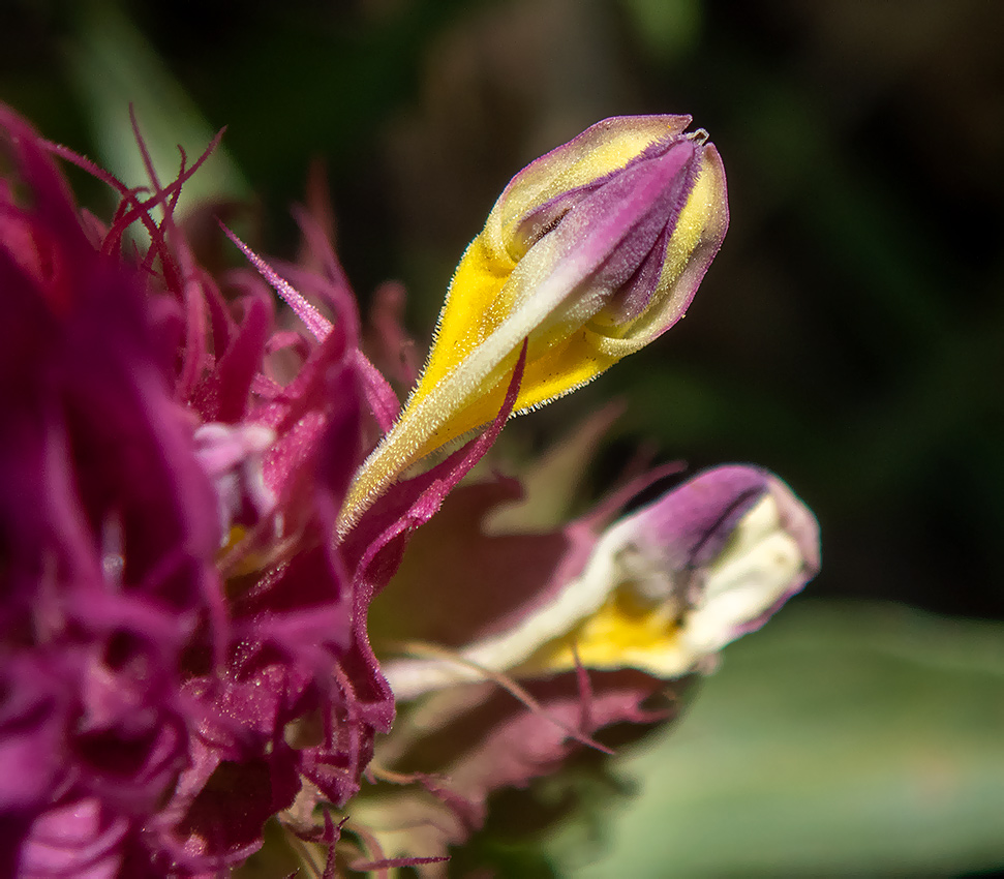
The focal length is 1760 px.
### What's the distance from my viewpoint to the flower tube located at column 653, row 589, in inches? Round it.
3 inches.

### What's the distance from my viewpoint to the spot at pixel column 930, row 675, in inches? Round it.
3 inches.

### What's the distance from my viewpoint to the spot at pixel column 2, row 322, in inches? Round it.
2 inches.

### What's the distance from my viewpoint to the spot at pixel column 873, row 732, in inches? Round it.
3 inches.

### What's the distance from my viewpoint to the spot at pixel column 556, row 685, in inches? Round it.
3 inches.

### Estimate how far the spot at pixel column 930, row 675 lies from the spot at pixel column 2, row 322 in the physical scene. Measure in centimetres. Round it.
5 centimetres.

